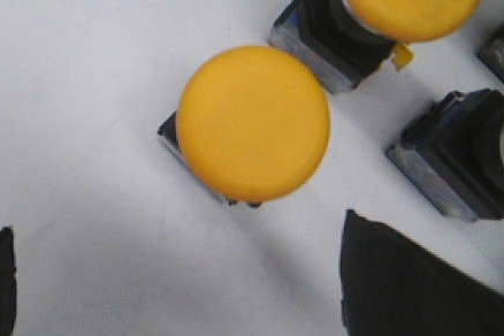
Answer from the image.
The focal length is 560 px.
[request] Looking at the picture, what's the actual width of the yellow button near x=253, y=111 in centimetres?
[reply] 4cm
